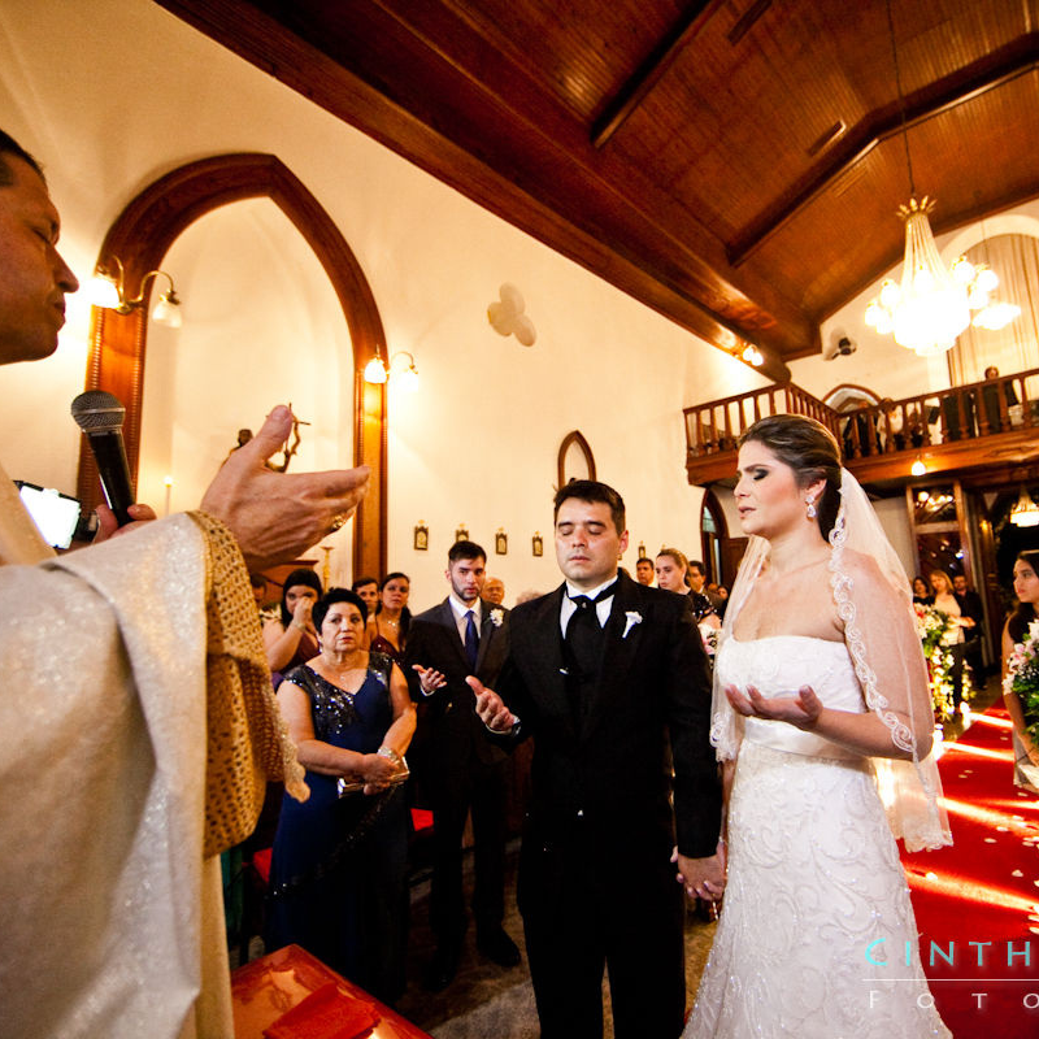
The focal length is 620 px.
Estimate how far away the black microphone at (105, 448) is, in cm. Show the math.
Opposite edges: (80, 393), (131, 520)
True size parallel to the image plane: about 25.0 cm
Apparent size = sqrt((131 - 80)^2 + (520 - 393)^2) = 137 px
Distance = focal length * true size / apparent size = 620 * 25.0 / 137 = 113.1 cm
